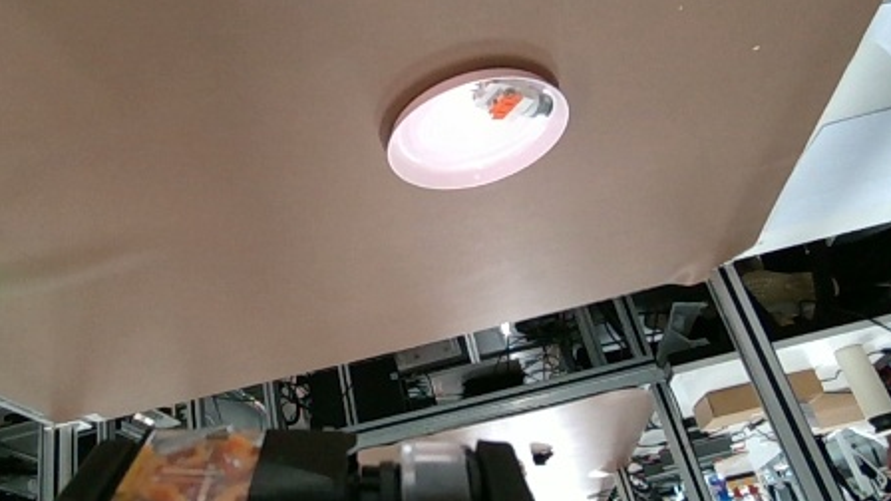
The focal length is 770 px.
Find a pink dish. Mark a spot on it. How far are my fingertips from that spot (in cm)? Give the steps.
Where the fingertips would meet: at (304, 498), depth: about 16.4 cm
Pink dish: at (476, 126), depth: about 75.6 cm
Forward = object depth - fingertip depth = 75.6 - 16.4 = 59.2 cm
Right of the fingertips: about 13.2 cm
Down from the fingertips: about -14.2 cm
Straight-line distance = sqrt(forward^2 + right^2 + down^2) = sqrt(59.2^2 + 13.2^2 + (-14.2)^2) = 62.3 cm
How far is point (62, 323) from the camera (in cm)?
101.2
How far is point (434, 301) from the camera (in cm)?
116.7
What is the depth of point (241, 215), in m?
0.854
